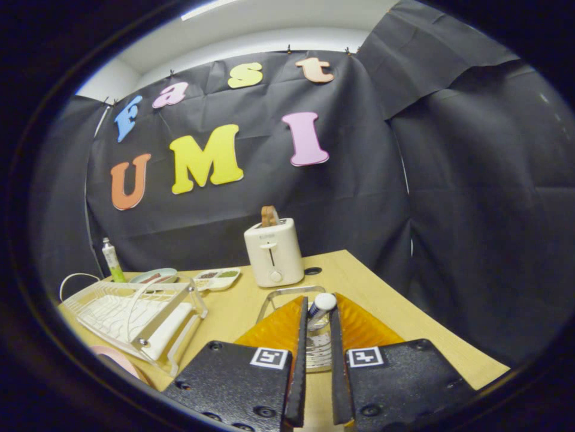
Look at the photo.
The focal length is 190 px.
Operator: depth from camera for the white toaster at (x=274, y=253)
A rough figure will do.
Robot: 433 mm
Operator: Check whether the wooden table at (x=386, y=300) lies at a greater depth than the point at (x=449, y=115). Return a boolean.
Robot: false
Operator: Looking at this photo, what's the depth of the divided white tray at (x=217, y=279)? A rough figure will do.
Robot: 542 mm
Operator: Which is nearer to us in this shot, the point at (x=329, y=206) or the point at (x=474, y=222)?
Robot: the point at (x=474, y=222)
Operator: Where along the depth axis is the point at (x=179, y=277), counting from the camera? A rough figure will do.
Robot: 594 mm
